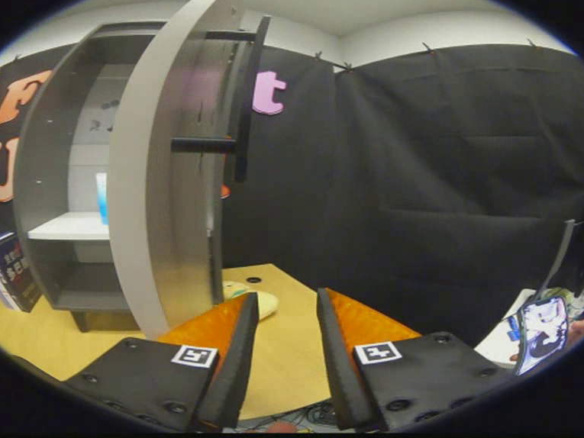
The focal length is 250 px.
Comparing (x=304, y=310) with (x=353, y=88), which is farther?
(x=353, y=88)

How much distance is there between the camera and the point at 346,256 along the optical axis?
1.273 m

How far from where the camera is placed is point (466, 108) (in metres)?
0.778

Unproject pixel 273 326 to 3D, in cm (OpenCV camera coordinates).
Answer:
(-4.6, 32.1, 59.1)

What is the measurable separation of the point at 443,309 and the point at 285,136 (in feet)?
3.960

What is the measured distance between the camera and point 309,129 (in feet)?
4.084

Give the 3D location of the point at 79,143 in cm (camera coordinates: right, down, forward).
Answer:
(-69.4, -27.6, 55.6)

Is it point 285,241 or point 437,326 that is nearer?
point 437,326

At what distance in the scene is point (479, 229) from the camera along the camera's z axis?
2.617 feet

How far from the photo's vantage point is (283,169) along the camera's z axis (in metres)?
1.205

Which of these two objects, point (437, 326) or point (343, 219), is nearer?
point (437, 326)

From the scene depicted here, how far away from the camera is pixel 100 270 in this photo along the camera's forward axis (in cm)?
62.0

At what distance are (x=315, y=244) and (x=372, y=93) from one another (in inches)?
39.06

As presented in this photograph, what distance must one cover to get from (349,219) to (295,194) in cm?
31.1

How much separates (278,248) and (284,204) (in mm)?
256

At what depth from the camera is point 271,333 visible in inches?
22.22

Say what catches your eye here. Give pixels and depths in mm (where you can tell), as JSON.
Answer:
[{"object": "wooden worktop", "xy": [280, 352], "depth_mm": 489}, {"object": "cabinet", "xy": [58, 177]}, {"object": "white shelf", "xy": [70, 227]}]

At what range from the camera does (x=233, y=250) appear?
1.127 m
